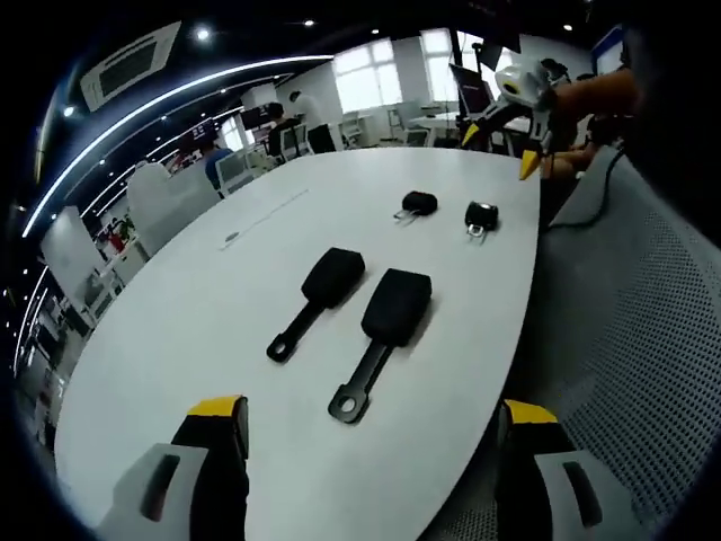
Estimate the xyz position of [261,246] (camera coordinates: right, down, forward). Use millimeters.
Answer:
(-211, -78, 422)

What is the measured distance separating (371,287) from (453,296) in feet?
0.313

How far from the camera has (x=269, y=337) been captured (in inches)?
10.09

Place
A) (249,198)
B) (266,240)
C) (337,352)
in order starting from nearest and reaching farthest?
(337,352), (266,240), (249,198)

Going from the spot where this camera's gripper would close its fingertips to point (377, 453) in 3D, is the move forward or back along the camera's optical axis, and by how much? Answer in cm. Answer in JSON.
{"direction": "forward", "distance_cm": 3.6}

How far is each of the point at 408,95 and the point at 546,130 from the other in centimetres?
483.2

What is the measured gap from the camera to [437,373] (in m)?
0.191

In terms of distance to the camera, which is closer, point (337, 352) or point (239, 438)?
point (239, 438)

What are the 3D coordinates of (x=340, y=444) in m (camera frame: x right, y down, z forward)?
(-0.025, 0.127, 0.161)

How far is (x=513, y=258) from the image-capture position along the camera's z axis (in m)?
0.267

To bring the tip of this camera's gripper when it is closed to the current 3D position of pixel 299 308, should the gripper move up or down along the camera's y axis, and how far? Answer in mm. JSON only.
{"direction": "up", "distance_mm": 32}

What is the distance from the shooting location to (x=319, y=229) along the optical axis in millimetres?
414

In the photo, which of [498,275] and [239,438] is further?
[498,275]

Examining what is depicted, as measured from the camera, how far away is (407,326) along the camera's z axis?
0.684 ft

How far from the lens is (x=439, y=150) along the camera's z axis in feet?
2.265

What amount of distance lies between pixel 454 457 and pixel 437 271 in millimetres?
204

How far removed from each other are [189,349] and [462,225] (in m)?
0.449

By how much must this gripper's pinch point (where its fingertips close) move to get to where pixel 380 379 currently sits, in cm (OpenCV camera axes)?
(0.4, 2.3, 8.3)

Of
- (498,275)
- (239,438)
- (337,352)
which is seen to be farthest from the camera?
(498,275)

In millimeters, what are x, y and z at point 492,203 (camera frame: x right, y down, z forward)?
(220, -150, 373)

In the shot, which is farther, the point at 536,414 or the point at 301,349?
the point at 301,349

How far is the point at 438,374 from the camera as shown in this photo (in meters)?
0.189

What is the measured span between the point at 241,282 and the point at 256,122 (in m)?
3.969

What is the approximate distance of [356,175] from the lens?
2.000 ft

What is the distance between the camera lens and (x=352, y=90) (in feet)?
12.897

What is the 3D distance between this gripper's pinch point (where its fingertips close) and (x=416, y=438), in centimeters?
7.7

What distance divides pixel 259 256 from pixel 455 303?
33.7cm
